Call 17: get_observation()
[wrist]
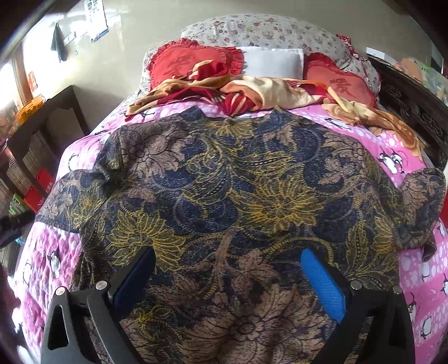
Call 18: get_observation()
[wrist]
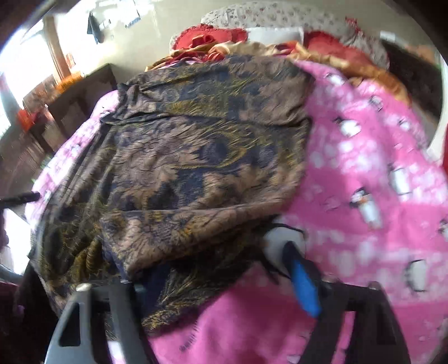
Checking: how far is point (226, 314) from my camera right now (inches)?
~3.6 in

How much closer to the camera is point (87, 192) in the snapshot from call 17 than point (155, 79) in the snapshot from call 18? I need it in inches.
4.7 in

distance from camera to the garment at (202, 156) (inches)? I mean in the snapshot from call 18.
~7.1 in

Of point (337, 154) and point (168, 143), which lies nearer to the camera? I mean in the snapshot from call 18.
Point (337, 154)

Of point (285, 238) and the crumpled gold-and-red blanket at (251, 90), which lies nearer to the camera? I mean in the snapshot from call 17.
Point (285, 238)

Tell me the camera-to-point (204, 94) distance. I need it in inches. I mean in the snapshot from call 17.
~11.7 in

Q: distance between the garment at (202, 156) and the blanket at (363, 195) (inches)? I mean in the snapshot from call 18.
~7.1 in

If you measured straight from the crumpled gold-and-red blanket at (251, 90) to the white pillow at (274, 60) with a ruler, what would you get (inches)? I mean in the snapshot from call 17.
~18.5 in

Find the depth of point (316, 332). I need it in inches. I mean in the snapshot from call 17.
~4.5 in

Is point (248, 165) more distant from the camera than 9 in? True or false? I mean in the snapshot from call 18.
False

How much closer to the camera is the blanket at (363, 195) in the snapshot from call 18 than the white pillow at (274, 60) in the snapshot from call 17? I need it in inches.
15.1 in

